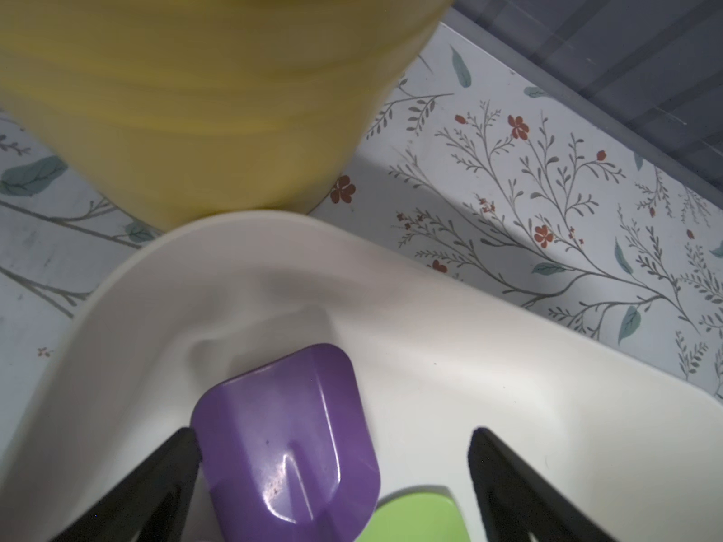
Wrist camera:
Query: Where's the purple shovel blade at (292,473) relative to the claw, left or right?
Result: left
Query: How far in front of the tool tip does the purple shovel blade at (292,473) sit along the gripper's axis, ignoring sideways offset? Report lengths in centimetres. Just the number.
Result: 1.8
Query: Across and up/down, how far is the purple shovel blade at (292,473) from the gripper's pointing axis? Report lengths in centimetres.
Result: left 1.7, down 4.5
